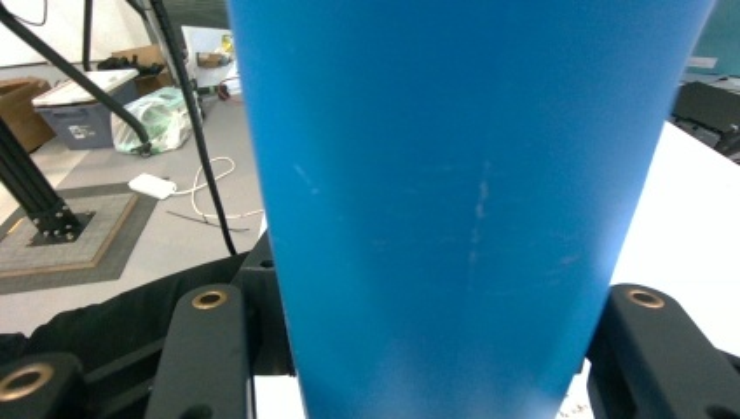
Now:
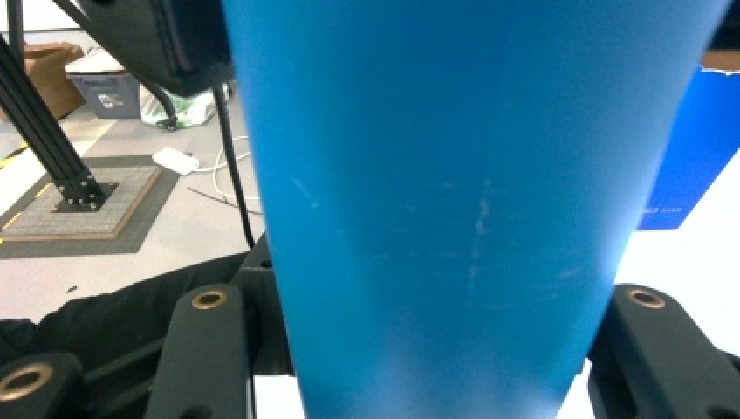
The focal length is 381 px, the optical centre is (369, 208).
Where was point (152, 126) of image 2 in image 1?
[126, 154]
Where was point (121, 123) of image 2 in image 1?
[94, 153]
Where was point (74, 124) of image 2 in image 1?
[45, 158]
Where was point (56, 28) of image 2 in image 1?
[21, 64]
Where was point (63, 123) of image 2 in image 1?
[34, 156]
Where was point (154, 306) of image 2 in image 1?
[144, 312]
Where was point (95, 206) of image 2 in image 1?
[71, 237]
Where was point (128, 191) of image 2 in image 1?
[105, 219]
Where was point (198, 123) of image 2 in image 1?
[173, 147]
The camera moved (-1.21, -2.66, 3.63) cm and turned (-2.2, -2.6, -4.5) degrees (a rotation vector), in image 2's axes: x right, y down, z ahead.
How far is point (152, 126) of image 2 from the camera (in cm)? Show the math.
In image 1: (126, 154)
Lens distortion: small
Without the rotation = (126, 154) rotated by (2.2, 2.6, 4.5) degrees = (153, 123)
Disparity in y = 123 - 126 = -3 px, too small to triangulate
Estimated depth ≈ 200.9 cm
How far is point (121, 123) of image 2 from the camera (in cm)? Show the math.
In image 1: (94, 153)
Lens distortion: small
Without the rotation = (94, 153) rotated by (2.2, 2.6, 4.5) degrees = (123, 120)
Disparity in y = 120 - 123 = -3 px, too small to triangulate
Estimated depth ≈ 205.9 cm
